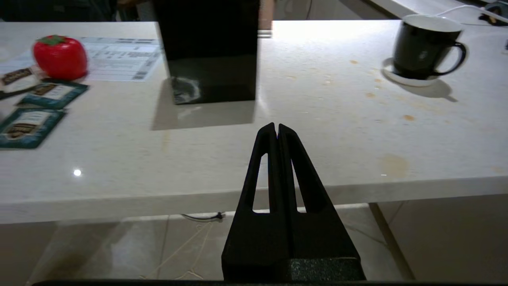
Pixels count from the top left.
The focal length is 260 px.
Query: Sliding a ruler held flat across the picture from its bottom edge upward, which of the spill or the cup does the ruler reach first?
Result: the spill
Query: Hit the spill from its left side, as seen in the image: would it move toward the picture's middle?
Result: no
